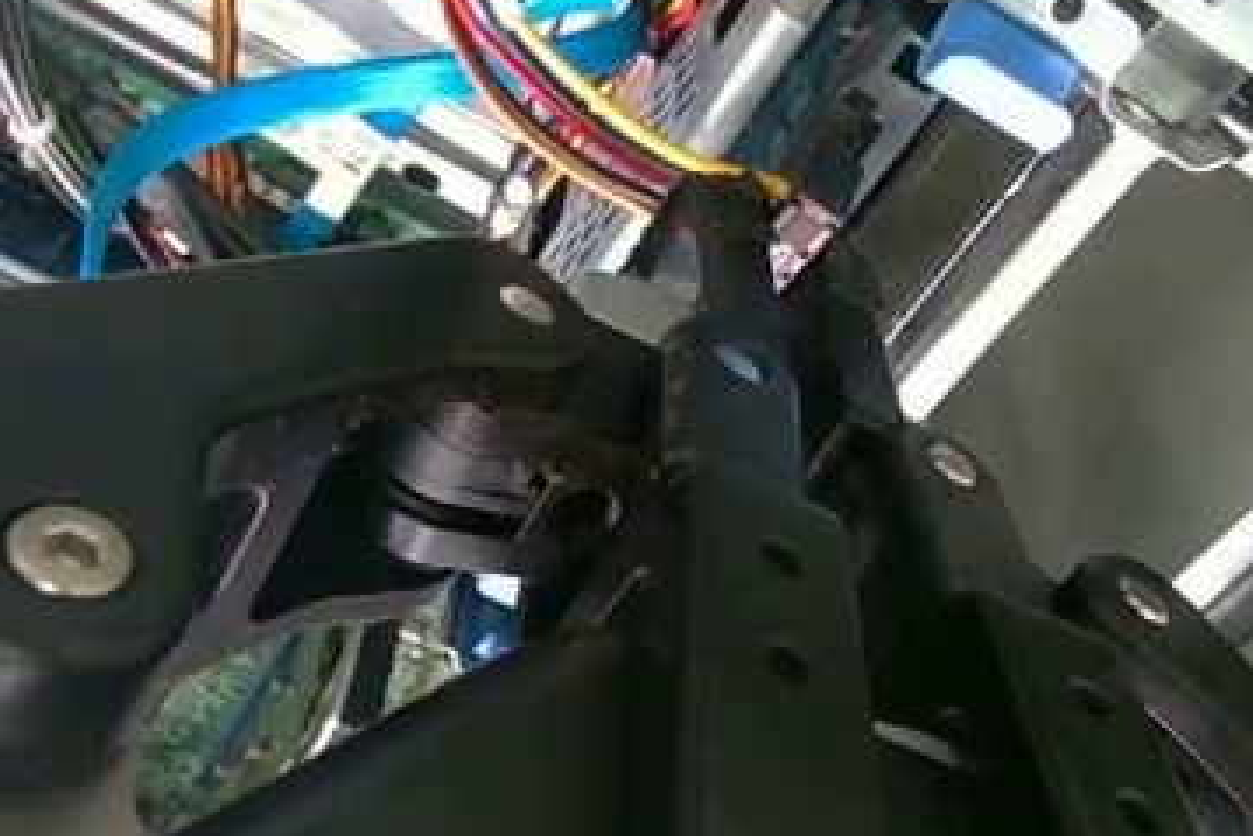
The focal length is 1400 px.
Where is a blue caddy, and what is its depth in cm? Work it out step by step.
Pixel: (999, 68)
Opposite edges: (932, 28), (1072, 114)
Size in pixels = sqrt((1072 - 932)**2 + (114 - 28)**2) = 164 px
True size ~ 1.7 cm
Depth = focal length * true size / size in pixels = 1400 * 1.7 / 164 = 14.5 cm
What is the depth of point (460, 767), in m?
0.07
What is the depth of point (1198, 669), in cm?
11.1
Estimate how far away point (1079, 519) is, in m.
0.24
